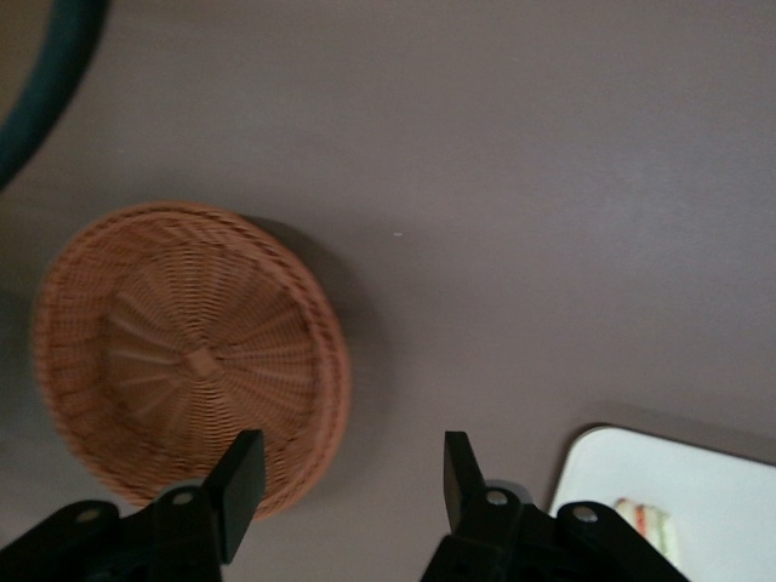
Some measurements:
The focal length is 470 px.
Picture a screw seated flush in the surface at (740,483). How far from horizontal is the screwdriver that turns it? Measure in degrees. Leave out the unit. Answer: 89
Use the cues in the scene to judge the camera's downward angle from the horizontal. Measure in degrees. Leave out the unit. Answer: 76
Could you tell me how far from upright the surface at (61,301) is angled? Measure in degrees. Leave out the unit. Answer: 32
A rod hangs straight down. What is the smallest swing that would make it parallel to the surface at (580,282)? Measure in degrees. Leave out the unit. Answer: 90
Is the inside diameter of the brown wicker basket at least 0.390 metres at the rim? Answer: No
